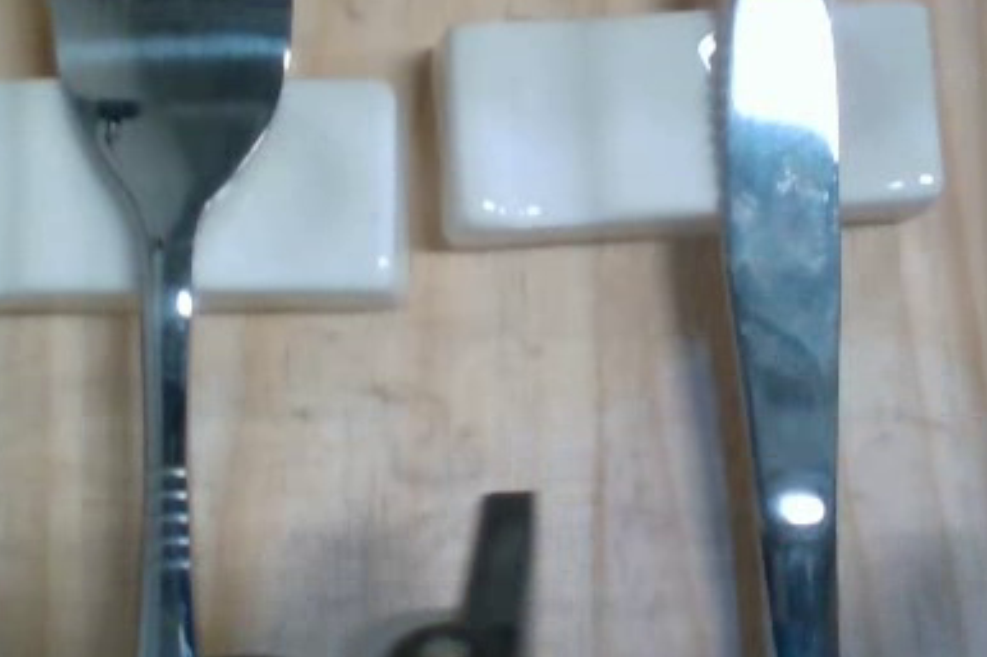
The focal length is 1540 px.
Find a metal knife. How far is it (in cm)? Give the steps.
Location: (773, 52)
Edge pixels: (727, 271), (840, 269)
Span in pixels = √((840 - 727)² + (271 - 269)²) = 113 px
Real span ≈ 1.7 cm
Depth = focal length × real span / span in pixels = 1540 × 1.7 / 113 = 23.2 cm
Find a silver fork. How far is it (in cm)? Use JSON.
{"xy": [172, 65], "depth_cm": 21.4}
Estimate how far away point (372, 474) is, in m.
0.232
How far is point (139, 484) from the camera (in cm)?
22.8
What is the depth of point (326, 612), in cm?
22.9
